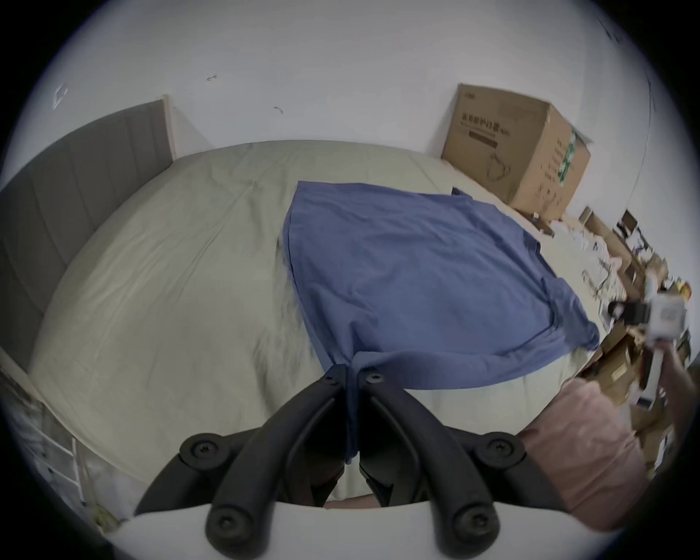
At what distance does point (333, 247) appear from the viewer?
277mm

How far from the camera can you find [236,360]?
171mm

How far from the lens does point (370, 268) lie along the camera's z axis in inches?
10.20

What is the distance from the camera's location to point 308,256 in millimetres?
259

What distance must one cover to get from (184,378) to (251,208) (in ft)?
1.025

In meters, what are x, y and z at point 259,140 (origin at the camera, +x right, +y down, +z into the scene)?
(-0.451, -0.697, 0.809)

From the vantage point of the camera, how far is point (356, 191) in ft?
1.332

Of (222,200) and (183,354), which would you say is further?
(222,200)

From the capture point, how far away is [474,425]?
0.146 metres

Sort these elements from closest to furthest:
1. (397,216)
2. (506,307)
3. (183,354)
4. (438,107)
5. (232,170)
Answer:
(183,354) < (506,307) < (397,216) < (232,170) < (438,107)

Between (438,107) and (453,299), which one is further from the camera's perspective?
(438,107)

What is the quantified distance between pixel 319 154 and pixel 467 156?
0.754 metres

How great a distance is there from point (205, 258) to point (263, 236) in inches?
3.73

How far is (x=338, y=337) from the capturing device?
0.597 ft

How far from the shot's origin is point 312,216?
0.324 m

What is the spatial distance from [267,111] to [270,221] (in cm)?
83.9

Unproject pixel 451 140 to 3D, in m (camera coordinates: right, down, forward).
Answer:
(0.576, -0.799, 0.907)

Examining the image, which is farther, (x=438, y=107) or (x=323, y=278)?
(x=438, y=107)

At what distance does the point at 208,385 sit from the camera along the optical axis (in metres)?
0.148

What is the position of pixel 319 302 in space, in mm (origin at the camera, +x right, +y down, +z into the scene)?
(-31, 22, 211)

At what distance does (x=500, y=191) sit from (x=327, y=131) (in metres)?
0.855

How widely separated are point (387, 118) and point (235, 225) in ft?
3.272

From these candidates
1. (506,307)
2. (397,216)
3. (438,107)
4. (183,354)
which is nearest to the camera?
(183,354)
